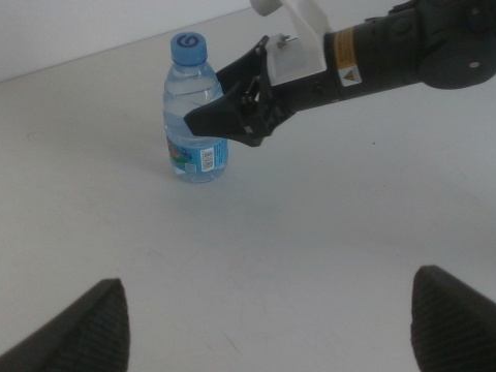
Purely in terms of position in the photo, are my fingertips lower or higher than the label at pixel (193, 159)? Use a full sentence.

In the photo, the fingertips appear lower than the label at pixel (193, 159).

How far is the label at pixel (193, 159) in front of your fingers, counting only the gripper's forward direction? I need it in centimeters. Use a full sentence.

Only counting the approach direction, the label at pixel (193, 159) is forward of the fingertip plane by 36.2 cm.

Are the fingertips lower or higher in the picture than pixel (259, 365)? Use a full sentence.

The fingertips are higher in the picture.

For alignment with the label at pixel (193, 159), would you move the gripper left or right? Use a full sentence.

In the photo, the label at pixel (193, 159) is found to the left of the gripper.

